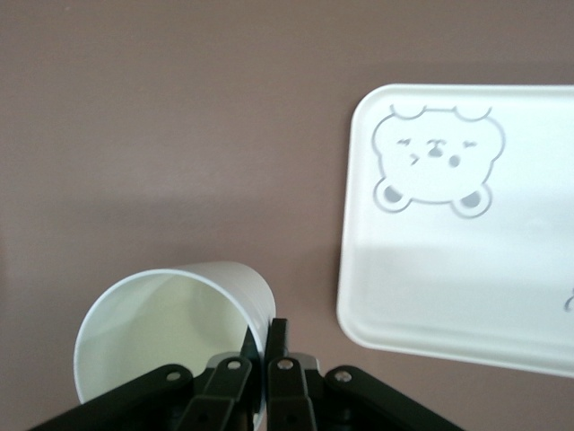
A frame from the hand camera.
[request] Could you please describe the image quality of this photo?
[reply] The image is a little soft and grainy, but the main objects are still clear.
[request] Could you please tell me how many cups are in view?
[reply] One cup
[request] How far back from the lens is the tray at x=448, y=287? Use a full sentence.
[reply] Looking through the camera, the tray at x=448, y=287 is about 292 mm away.
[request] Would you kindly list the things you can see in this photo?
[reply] A white cup, a white tray with a bear drawing, and a black gripper are in view over a brown surface.
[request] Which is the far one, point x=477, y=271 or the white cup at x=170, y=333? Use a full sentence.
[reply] Between point x=477, y=271 and the white cup at x=170, y=333, the greater distance from the camera belongs to point x=477, y=271.
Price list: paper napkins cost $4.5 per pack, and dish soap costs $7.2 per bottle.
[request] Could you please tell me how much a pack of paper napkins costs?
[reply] $4.5 per pack
